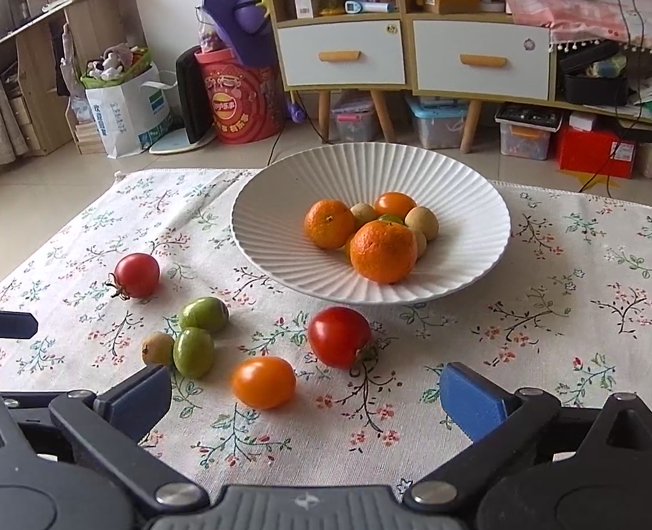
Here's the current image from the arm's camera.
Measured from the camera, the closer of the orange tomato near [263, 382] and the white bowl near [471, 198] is the orange tomato.
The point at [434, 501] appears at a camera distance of 54 mm.
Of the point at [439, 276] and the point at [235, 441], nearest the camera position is the point at [235, 441].
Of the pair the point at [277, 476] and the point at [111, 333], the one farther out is the point at [111, 333].
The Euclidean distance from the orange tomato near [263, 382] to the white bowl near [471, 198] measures 221 mm.
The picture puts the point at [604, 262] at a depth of 292 mm.
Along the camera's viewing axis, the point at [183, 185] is 492 mm out.
